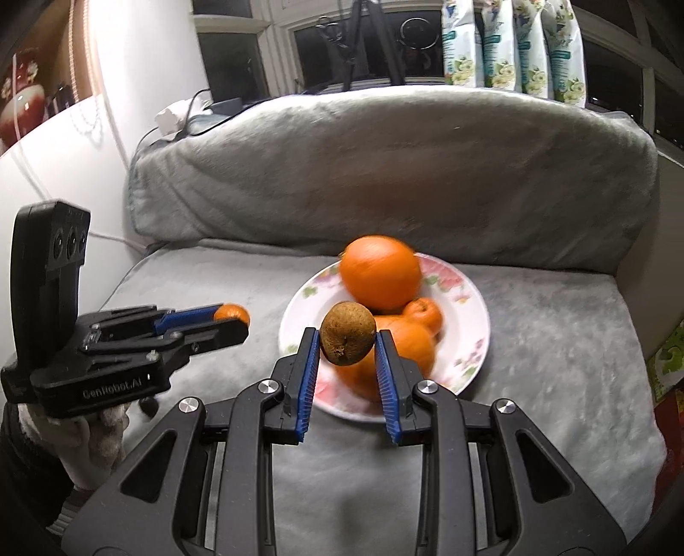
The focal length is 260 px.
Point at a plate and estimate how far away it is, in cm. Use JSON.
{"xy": [464, 336], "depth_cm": 19.9}
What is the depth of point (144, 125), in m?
0.390
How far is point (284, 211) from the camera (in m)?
0.310
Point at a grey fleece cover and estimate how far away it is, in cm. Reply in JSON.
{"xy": [564, 348], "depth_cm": 17.5}
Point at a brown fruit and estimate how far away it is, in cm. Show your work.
Pixel: (347, 327)
Edges: (346, 301), (349, 365)
Span in the image = sqrt((349 - 346)**2 + (365 - 301)**2) = 64 px
Real span ~ 3.1 cm
Distance from the camera = focal length * real span / span in the image = 260 * 3.1 / 64 = 12.6 cm
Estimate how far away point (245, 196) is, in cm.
31.4
